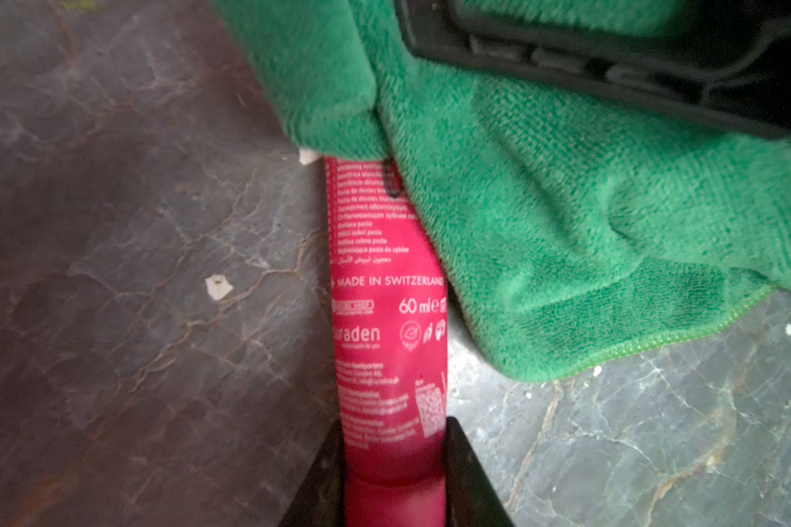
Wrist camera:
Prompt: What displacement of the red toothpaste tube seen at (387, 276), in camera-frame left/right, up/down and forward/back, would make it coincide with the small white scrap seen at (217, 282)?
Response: left 5.2 centimeters / down 0.2 centimeters / forward 1.3 centimeters

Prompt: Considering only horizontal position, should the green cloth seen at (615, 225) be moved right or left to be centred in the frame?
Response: left

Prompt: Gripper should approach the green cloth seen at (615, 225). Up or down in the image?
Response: up

